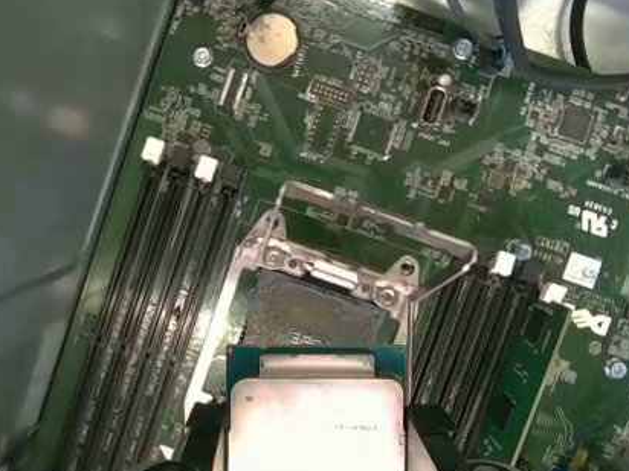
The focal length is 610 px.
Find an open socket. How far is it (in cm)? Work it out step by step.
Pixel: (322, 296)
Edges: (247, 305), (391, 340)
Apparent span = √((391 − 247)² + (340 − 305)²) = 148 px
Real span ≈ 5.9 cm
Depth = focal length × real span ÷ apparent span = 610 × 5.9 ÷ 148 = 24.3 cm
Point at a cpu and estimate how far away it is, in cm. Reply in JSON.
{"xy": [316, 462], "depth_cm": 14.2}
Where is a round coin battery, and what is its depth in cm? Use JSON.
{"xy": [272, 37], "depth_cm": 23.1}
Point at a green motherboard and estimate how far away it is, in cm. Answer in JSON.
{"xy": [408, 112], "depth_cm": 23.8}
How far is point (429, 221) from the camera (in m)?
0.24
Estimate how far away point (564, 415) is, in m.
0.24
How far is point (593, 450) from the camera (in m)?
0.24
